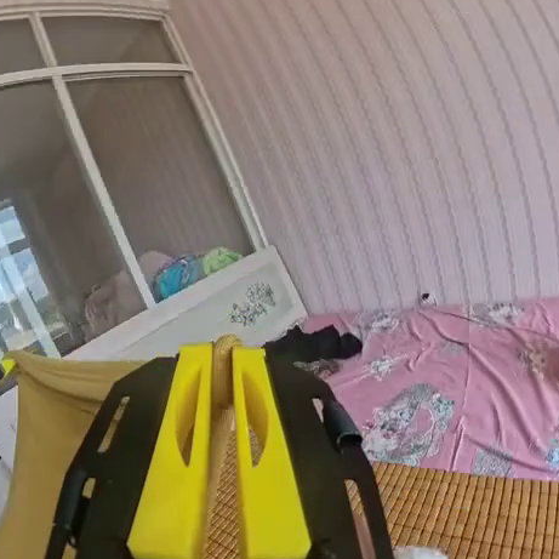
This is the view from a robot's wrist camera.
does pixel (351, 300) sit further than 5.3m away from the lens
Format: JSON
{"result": false}
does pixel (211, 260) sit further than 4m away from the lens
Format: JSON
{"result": false}
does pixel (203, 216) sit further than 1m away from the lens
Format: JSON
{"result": true}
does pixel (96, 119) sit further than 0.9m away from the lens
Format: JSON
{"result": true}
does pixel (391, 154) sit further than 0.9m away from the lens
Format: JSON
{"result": true}
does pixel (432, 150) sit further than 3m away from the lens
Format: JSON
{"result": false}
